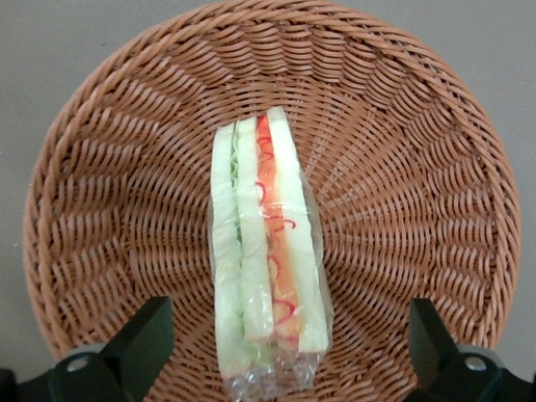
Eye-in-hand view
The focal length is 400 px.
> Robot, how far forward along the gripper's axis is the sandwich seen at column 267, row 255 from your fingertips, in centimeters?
2.1 centimeters
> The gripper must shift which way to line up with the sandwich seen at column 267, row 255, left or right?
Left
